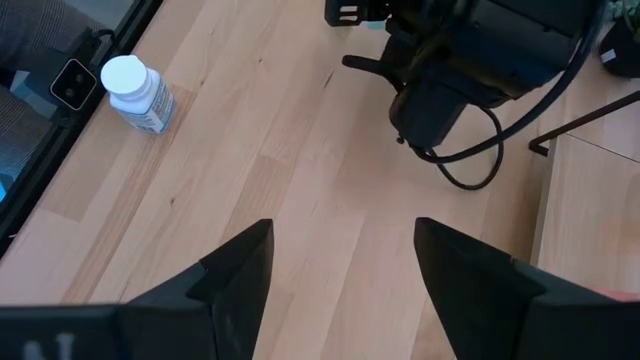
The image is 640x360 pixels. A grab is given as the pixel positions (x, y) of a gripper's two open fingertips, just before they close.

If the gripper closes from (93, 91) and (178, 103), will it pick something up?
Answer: Yes

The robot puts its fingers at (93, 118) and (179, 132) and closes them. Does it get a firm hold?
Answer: No

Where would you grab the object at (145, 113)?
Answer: [[105, 114], [170, 72]]

